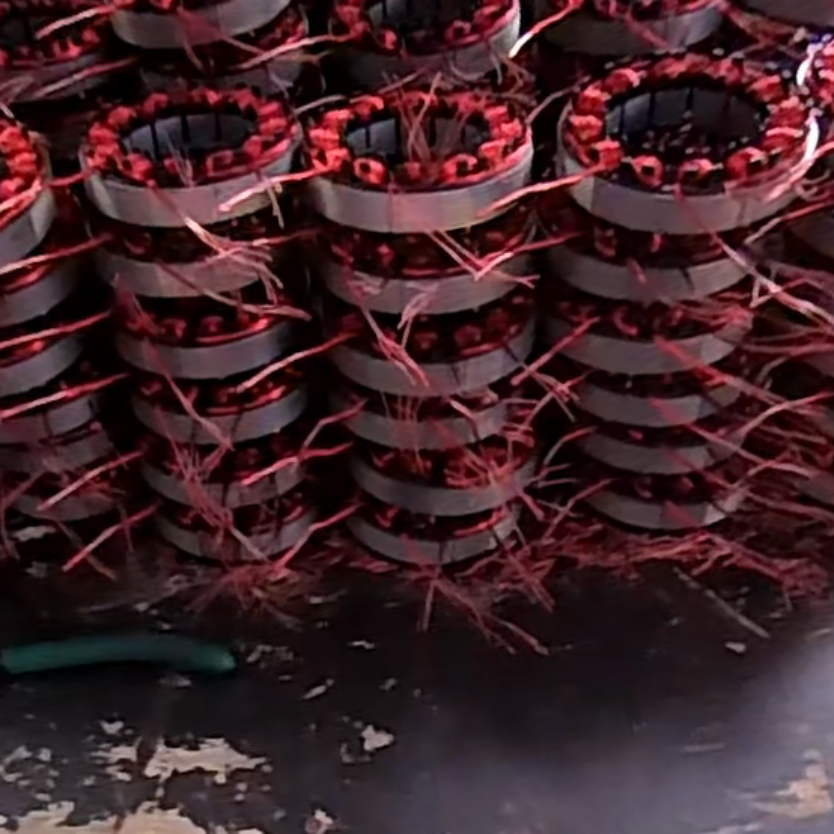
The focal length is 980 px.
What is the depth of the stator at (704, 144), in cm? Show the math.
Opposite edges: (558, 139), (818, 139)
Actual size ≈ 9.7 cm
Size in pixels = 818 - 558 = 260 px
Distance from the camera = focal length · actual size / size in pixels = 980 · 9.7 / 260 = 36.6 cm
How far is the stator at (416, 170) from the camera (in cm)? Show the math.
Opposite edges: (302, 155), (532, 155)
Actual size ≈ 8.8 cm
Size in pixels = 532 - 302 = 230 px
Distance from the camera = focal length · actual size / size in pixels = 980 · 8.8 / 230 = 37.5 cm
